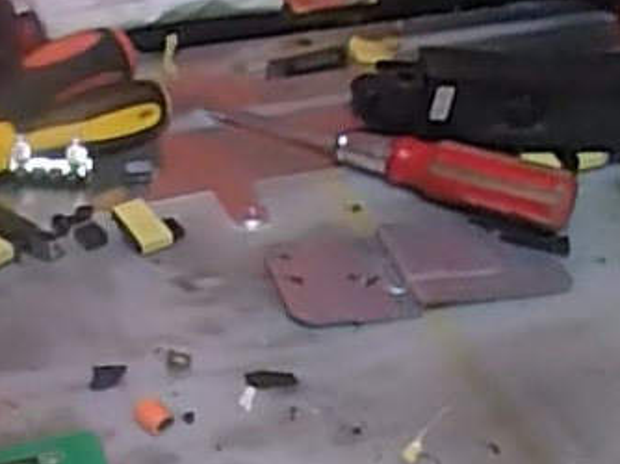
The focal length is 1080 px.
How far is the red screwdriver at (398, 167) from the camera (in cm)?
37.1
